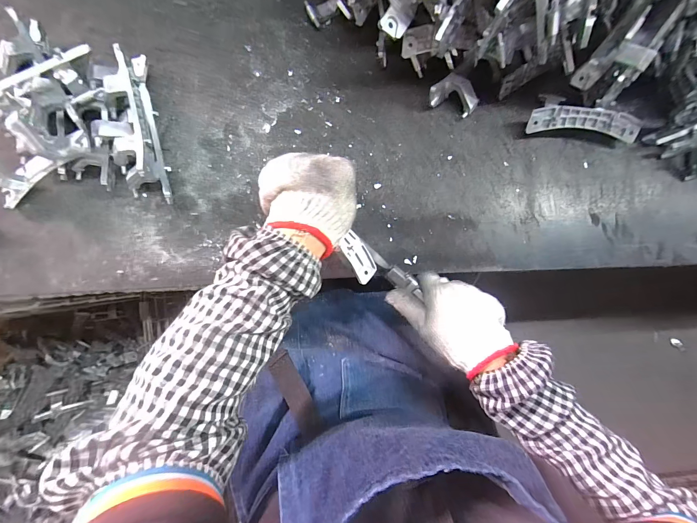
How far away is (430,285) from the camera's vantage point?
1.222 feet

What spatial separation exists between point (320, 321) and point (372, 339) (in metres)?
0.083

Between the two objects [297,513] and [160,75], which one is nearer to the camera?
[297,513]

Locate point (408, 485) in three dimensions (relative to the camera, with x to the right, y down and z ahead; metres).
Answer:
(0.043, 0.160, 0.220)

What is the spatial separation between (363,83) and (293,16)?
0.137 meters

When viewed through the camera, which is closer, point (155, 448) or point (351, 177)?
point (155, 448)

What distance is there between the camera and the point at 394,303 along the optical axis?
0.389 m

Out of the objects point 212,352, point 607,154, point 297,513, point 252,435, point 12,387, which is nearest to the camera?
point 297,513

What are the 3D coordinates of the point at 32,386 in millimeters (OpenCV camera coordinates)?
(-764, 301, 741)

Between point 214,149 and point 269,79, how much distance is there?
12.5 cm

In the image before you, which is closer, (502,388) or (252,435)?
(502,388)

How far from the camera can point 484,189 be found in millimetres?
433

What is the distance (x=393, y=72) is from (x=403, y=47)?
52mm

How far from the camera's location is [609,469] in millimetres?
280

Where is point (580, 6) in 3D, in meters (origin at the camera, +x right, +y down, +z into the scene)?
(0.244, -0.269, 0.323)

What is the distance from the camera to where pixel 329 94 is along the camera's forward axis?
0.431 m

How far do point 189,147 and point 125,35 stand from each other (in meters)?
0.179

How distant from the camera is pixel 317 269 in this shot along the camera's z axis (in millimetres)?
286

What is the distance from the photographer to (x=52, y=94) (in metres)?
0.357

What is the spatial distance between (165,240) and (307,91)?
0.281 m

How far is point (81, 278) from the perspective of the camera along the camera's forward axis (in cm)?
39.9

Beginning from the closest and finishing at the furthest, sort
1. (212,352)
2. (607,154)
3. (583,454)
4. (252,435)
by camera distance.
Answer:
1. (212,352)
2. (583,454)
3. (252,435)
4. (607,154)

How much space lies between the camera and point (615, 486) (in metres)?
0.268
